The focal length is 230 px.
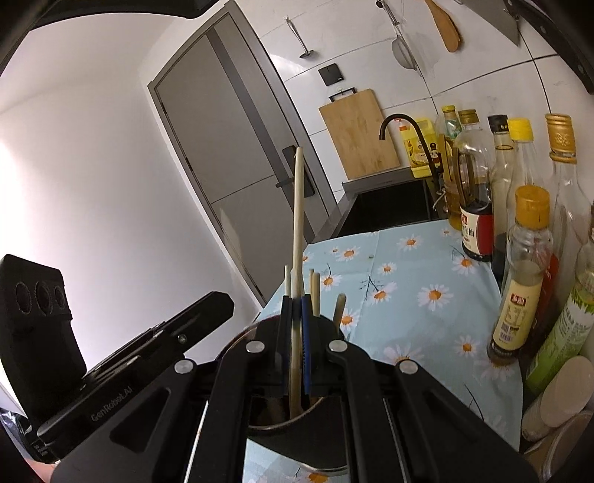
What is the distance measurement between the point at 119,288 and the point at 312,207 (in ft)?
4.013

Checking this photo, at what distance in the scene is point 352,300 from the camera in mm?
400

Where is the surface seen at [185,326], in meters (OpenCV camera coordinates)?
(-0.061, 0.044, 0.110)

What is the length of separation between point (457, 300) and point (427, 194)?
66.5 cm

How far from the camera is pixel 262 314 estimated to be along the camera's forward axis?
0.477 metres

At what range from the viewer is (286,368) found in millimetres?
71

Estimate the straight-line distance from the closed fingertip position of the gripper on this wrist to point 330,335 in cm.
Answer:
4.2

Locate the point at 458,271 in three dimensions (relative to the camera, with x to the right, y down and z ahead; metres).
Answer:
(0.288, 0.045, 0.326)

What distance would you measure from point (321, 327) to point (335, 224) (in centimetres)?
68.1

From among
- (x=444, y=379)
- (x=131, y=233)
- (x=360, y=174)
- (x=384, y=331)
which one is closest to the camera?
(x=444, y=379)

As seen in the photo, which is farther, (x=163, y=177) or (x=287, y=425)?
(x=163, y=177)

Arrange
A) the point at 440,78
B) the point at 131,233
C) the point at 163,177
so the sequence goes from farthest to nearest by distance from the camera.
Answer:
1. the point at 163,177
2. the point at 131,233
3. the point at 440,78

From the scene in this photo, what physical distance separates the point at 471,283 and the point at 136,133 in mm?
1832

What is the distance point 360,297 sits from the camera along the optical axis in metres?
0.397

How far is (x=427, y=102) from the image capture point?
2.227 ft

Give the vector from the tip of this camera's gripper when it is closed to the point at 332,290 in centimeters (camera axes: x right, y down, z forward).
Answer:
(7.5, 5.2, 32.3)

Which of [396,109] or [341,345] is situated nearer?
[341,345]

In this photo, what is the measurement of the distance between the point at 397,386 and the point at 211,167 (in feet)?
4.937

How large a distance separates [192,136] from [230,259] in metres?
0.953

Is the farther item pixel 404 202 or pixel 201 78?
pixel 201 78

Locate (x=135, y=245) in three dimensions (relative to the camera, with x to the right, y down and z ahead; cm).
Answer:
(-97.6, -0.6, 114.6)

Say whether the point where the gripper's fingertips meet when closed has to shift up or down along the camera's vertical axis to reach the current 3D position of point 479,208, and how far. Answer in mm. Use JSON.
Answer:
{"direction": "up", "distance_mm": 98}

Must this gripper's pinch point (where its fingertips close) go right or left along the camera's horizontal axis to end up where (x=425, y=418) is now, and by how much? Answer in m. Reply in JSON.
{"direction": "right", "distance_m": 0.036}

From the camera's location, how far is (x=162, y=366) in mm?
81

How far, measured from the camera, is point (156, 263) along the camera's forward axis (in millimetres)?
1258

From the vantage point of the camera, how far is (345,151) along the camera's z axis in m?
0.940

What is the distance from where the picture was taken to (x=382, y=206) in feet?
3.052
